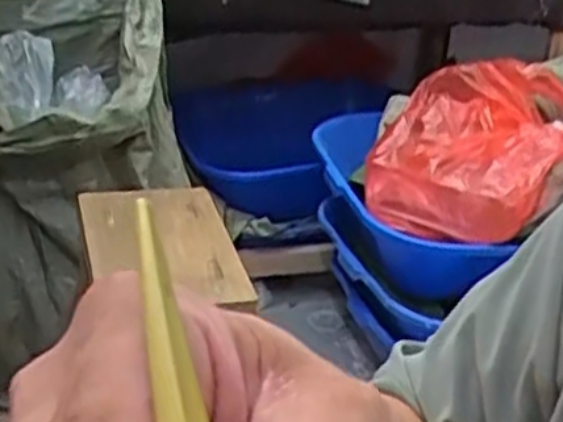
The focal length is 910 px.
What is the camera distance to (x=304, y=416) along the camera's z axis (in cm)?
15.6

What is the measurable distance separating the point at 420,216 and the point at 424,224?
1.6cm

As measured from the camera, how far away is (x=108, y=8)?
1.48 m

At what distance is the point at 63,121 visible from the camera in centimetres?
136.6

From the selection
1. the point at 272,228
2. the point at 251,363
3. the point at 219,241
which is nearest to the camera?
the point at 251,363

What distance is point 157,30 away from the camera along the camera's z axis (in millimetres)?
1414

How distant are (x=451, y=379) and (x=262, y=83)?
5.362 feet

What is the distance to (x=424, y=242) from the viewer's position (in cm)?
142.4

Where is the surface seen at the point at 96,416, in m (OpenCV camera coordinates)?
(-0.026, 0.029, 0.128)

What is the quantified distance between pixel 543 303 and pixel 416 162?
1.15 m

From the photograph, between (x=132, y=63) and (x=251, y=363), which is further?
(x=132, y=63)

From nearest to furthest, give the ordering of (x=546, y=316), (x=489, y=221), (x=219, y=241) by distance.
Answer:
(x=546, y=316) → (x=219, y=241) → (x=489, y=221)

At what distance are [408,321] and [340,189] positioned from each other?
0.800 ft

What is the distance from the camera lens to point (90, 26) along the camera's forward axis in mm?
1502

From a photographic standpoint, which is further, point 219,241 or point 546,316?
point 219,241

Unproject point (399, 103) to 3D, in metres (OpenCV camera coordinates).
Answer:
(0.209, -0.191, 1.622)

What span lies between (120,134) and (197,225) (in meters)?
0.21

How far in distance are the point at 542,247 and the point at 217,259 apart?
2.872 feet

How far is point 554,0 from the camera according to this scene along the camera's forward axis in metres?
1.74

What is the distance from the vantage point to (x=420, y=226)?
4.685 feet

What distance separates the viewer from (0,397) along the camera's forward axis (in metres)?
1.52

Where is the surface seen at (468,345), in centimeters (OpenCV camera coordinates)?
(7.1, 5.1, 35.0)

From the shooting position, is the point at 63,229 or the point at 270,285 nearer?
the point at 63,229
